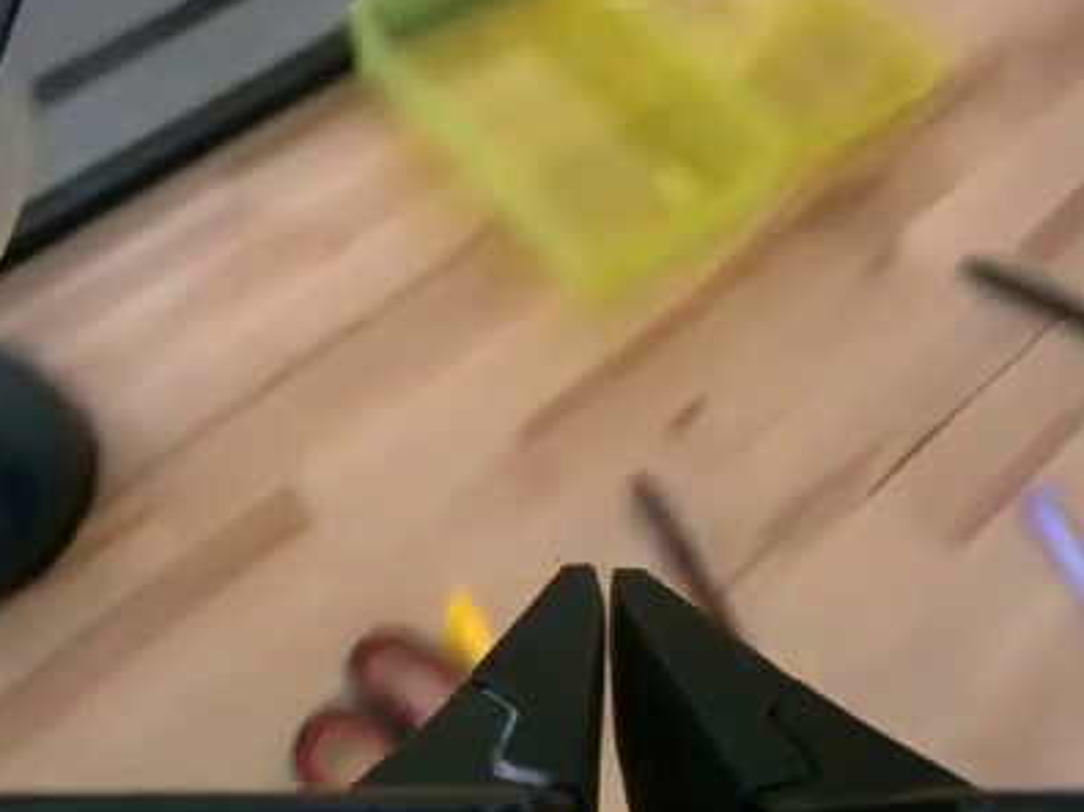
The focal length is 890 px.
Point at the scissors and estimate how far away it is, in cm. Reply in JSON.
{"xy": [402, 670], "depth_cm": 36.3}
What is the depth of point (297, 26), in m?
0.509
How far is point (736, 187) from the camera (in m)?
0.475
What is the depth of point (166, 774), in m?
0.349
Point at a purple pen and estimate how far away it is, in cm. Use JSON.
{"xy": [1068, 552], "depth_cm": 39.4}
